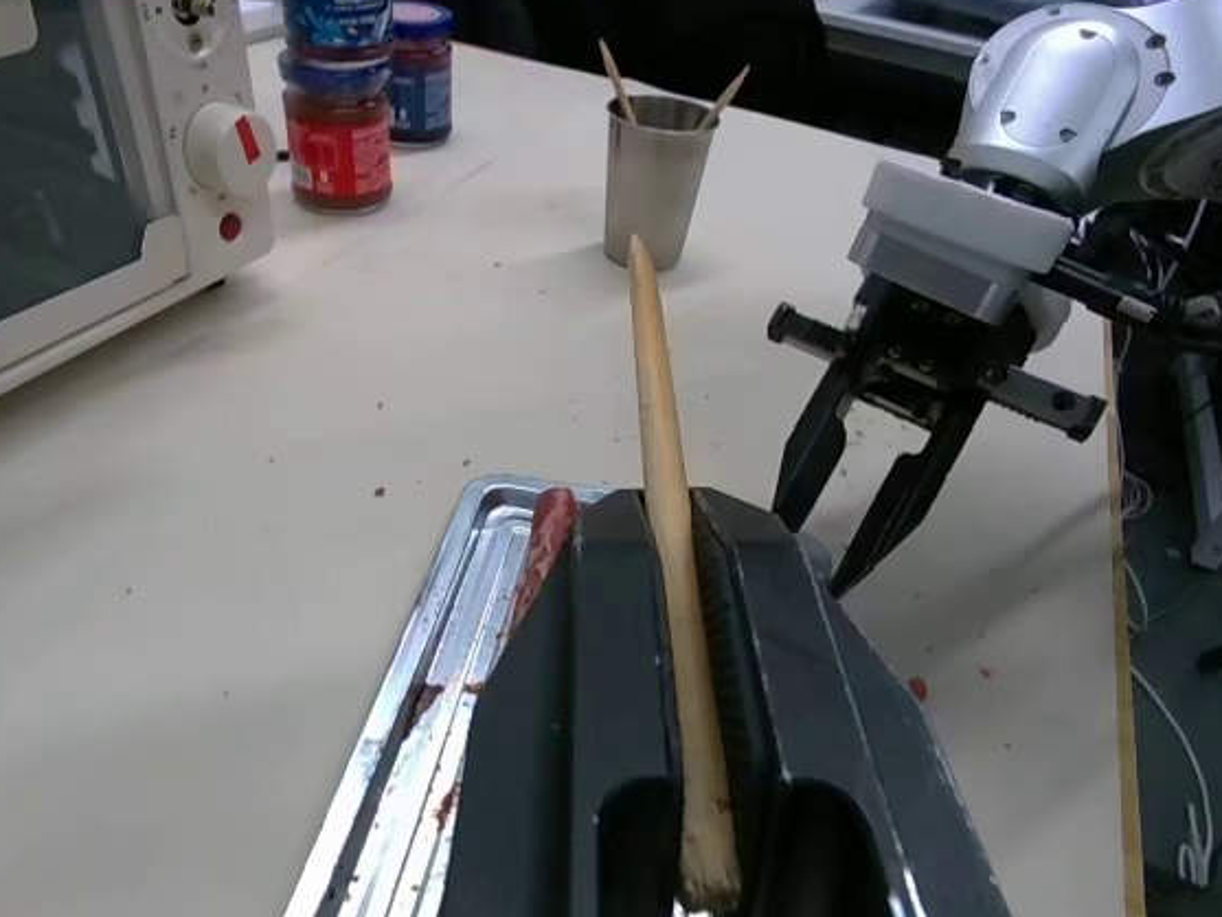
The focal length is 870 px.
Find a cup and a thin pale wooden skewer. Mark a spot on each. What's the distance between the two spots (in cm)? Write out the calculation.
Cup: at (659, 154), depth ≈ 46.5 cm
Thin pale wooden skewer: at (707, 123), depth ≈ 47.5 cm
Difference in the image plane ≈ 3.4 cm
Depth difference = 47.5 - 46.5 = 1.0 cm
Total distance = √(difference in the image plane² + depth difference²) = √(3.4² + 1.0²) = 3.5 cm
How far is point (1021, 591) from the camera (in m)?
0.35
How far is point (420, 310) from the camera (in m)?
0.46
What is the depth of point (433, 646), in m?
0.28
